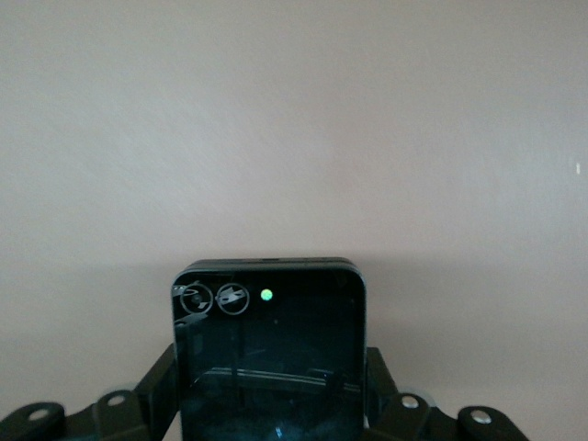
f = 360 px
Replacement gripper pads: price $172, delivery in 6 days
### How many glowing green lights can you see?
One green light

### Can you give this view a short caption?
Glossy black device against a pale surface

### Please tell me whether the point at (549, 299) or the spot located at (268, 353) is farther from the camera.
The point at (549, 299)

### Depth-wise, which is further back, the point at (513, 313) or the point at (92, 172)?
The point at (513, 313)

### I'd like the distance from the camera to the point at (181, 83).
~0.229m

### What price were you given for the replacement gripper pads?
$172

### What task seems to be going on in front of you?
The gripper seems to be waiting near a plain, pale surface, with no object clearly being handled.

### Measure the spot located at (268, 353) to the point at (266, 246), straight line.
~0.114m

